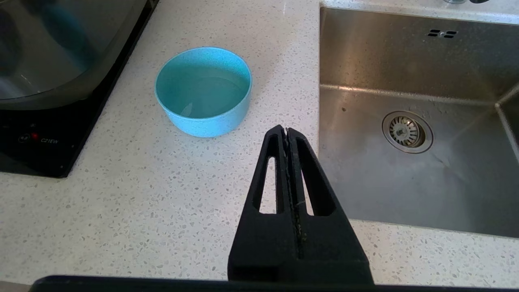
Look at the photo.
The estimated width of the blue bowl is 111 mm.
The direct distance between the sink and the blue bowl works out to 396 mm.
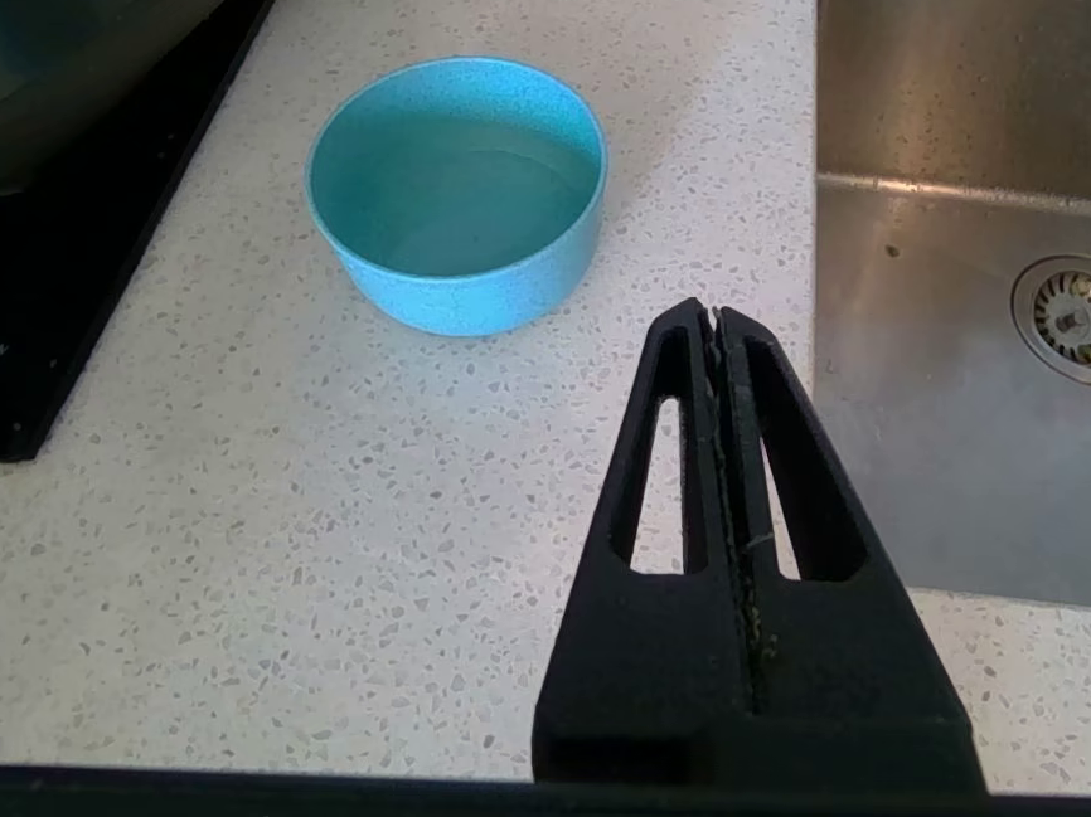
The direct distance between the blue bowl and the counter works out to 154 mm.
